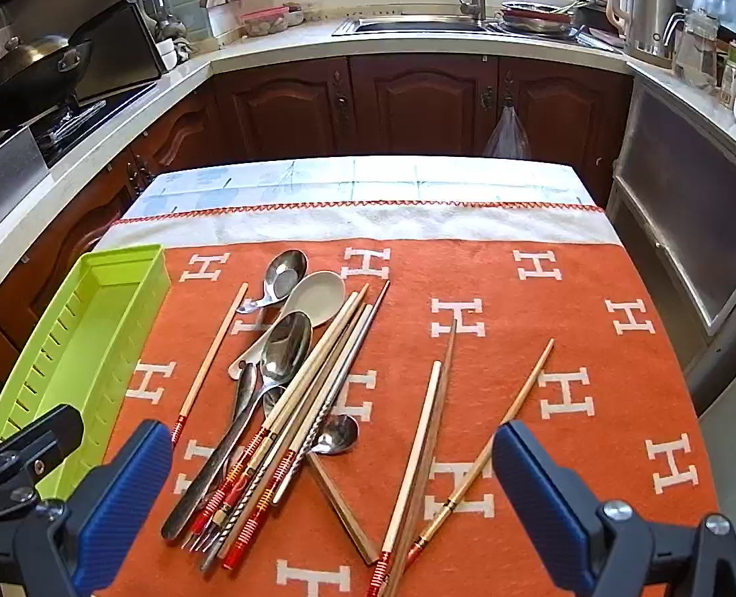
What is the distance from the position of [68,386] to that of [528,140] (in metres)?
1.090

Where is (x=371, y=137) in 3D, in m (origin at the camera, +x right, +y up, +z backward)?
(0.013, 0.414, -1.005)

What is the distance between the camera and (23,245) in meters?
0.378

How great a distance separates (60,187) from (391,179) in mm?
464

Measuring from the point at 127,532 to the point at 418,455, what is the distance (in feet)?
0.694

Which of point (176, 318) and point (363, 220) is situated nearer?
point (176, 318)

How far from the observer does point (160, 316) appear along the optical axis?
0.370m

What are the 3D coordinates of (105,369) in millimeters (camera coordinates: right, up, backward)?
(-206, -56, -273)

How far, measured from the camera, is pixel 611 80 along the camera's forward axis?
0.808m

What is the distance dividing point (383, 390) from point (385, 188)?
0.966 ft

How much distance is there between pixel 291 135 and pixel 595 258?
0.848 m

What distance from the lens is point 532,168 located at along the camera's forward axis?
54.6cm

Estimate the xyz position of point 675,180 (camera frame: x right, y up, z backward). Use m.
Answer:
(0.670, 0.254, -0.676)

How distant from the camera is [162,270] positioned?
0.380 meters

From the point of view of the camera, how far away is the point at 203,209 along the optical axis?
1.680ft

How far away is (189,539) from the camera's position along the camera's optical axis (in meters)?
0.216

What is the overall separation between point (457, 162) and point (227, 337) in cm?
40.0

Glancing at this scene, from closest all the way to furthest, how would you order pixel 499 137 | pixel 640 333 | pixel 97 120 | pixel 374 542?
pixel 374 542 < pixel 640 333 < pixel 97 120 < pixel 499 137

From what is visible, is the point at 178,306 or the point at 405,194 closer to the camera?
the point at 178,306

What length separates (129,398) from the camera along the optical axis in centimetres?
30.2

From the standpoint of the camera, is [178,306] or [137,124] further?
[137,124]

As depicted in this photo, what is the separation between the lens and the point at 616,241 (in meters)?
0.415

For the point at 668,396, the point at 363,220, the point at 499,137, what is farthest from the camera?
the point at 499,137
